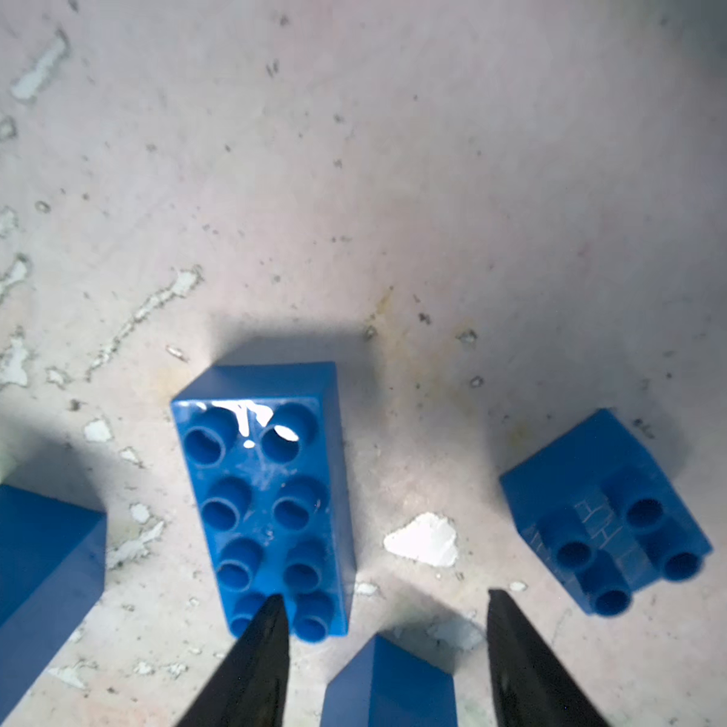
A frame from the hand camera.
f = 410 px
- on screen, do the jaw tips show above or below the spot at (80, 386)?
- Below.
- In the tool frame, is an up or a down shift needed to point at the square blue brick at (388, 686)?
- Down.
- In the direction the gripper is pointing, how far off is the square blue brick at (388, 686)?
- 0.006 meters forward.
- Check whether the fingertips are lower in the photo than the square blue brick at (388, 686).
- No.
